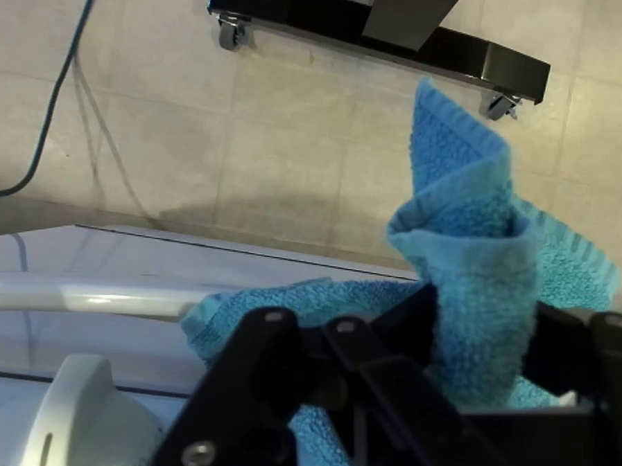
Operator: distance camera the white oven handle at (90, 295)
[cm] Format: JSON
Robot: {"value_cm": 25}
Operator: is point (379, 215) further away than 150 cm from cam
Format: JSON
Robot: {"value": false}
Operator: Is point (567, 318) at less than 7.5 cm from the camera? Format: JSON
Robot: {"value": false}
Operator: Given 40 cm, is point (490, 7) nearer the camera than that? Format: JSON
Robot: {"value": false}
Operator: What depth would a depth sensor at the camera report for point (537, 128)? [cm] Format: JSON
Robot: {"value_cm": 104}
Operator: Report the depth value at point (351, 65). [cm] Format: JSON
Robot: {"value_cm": 103}
